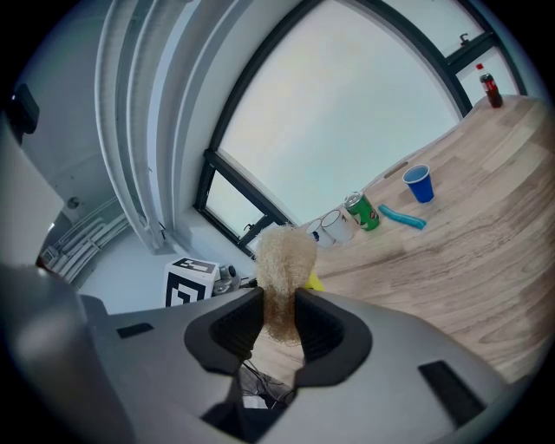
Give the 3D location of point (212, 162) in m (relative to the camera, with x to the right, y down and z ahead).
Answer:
(-0.627, -0.574, 1.091)

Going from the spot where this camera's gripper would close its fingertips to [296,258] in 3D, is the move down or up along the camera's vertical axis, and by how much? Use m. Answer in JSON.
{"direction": "up", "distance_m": 0.024}

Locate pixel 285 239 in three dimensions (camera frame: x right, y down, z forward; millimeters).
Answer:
(6, 14, 109)

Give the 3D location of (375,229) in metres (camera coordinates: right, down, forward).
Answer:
(0.280, 0.017, 0.330)

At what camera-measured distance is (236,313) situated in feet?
0.22

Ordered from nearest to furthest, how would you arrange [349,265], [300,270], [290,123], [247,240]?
[300,270]
[349,265]
[290,123]
[247,240]

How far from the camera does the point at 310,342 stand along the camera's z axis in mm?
74

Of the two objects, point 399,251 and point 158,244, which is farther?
point 158,244

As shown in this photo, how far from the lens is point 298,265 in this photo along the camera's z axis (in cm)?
10.4

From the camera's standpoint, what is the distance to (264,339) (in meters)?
0.34

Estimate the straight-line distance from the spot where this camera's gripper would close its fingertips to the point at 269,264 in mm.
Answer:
18

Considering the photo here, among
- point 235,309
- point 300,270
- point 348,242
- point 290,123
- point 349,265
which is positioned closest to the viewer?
point 235,309

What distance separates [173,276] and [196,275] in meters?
0.03

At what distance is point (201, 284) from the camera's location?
0.12m

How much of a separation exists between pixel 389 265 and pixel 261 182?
1.10m

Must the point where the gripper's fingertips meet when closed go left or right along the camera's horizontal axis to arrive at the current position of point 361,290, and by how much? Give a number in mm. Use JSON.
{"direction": "right", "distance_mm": 190}

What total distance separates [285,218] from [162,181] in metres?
1.33

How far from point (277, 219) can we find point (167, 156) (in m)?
1.18

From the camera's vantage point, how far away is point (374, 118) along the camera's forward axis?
54.9cm

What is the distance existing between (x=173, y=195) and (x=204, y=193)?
1.161 ft

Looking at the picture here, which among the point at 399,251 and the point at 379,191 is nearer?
the point at 399,251

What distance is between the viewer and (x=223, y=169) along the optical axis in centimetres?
109.0

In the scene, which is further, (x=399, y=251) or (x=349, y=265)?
(x=349, y=265)

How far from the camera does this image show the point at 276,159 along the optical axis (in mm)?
958

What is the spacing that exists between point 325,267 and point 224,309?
38.9 centimetres

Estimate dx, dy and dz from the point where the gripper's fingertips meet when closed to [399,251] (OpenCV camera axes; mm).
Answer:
(274, 8, 119)

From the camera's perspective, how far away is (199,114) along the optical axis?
66.2cm
